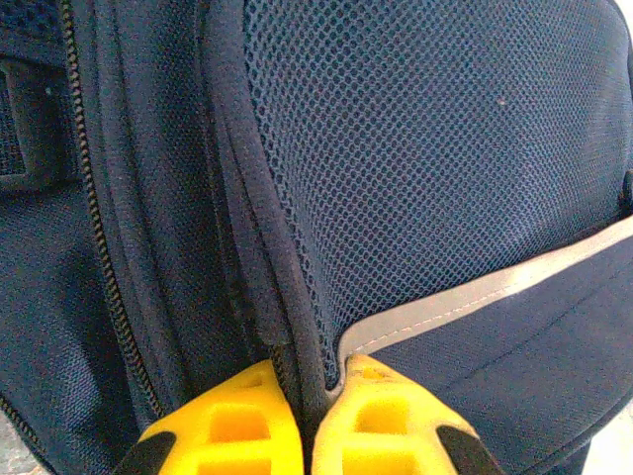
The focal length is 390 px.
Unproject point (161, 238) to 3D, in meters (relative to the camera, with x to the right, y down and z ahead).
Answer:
(-0.034, 0.000, 0.087)

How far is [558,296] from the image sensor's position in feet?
0.462

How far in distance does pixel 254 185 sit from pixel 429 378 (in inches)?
3.04

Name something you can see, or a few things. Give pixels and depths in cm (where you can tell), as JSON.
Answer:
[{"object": "zipper", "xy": [99, 247]}, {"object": "bag", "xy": [445, 148], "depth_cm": 10.0}]

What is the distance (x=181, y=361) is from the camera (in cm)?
9.3

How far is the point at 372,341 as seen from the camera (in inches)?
3.78

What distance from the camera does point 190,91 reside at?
0.082 metres

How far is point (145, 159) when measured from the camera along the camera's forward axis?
0.272ft

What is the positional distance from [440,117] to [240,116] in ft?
0.177

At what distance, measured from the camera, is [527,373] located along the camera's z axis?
13.1 cm

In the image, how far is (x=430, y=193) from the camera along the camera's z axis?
0.325 feet

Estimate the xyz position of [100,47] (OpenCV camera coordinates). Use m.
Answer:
(-0.043, -0.039, 0.079)

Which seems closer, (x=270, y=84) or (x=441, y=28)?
(x=270, y=84)

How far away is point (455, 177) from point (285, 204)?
0.055 metres

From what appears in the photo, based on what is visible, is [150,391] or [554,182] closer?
[150,391]

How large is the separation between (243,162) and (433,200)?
0.175 feet

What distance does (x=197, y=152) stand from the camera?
0.280 feet

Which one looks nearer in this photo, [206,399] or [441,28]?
[206,399]
